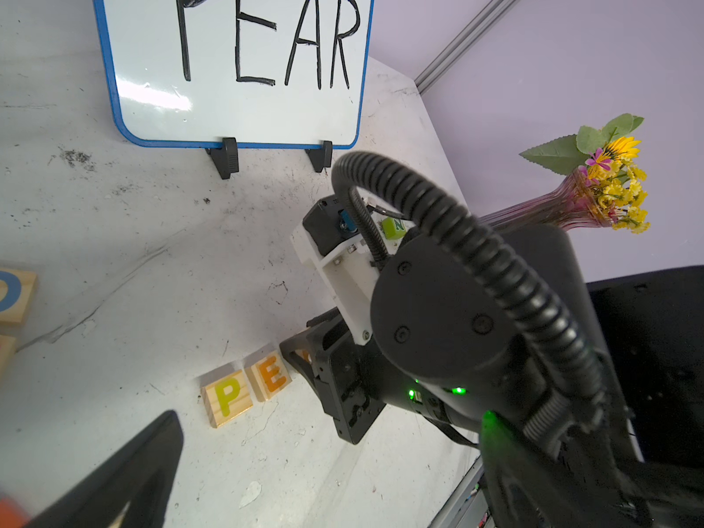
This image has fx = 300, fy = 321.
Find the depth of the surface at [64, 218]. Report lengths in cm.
approx. 20.3 cm
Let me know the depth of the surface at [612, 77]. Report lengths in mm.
approx. 594 mm
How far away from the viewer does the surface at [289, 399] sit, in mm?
approx. 269 mm
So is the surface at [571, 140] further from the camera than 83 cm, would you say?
no
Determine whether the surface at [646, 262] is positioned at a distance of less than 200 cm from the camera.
yes
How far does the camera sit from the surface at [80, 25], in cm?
approx. 25.7 cm
